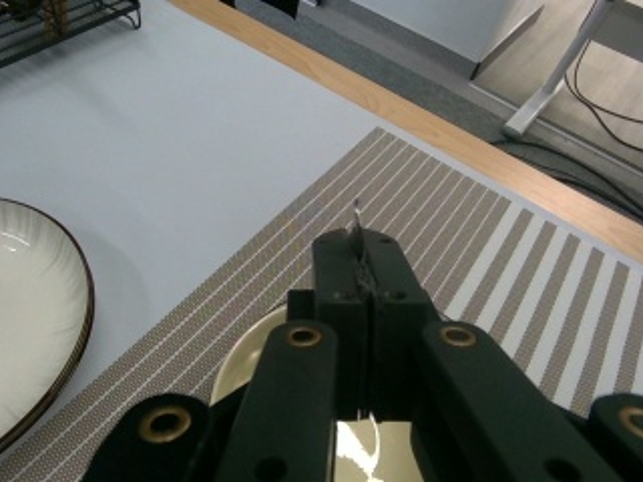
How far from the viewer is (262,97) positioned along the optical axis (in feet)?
1.484

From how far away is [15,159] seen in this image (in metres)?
0.356

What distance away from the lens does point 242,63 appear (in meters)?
0.483

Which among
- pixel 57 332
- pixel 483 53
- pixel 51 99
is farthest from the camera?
pixel 483 53

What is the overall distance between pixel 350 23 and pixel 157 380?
1.921 meters

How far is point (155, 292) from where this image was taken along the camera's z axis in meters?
0.304

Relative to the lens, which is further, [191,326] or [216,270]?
[216,270]

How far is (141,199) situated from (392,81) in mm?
1488

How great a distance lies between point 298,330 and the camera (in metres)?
0.074

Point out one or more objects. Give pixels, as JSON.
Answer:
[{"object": "spoon", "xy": [356, 223]}]

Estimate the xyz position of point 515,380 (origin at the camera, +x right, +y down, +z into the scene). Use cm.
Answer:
(2.7, 2.0, 6.2)

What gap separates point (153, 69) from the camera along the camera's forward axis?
17.92 inches

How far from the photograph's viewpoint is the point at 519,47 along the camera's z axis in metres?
1.951

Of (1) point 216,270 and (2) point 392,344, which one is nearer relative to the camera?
(2) point 392,344

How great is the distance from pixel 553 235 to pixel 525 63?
70.19 inches

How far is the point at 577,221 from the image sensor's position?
43.8 centimetres

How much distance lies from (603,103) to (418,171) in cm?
178.5

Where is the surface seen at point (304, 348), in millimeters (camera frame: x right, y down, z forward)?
(-3, 17, 70)
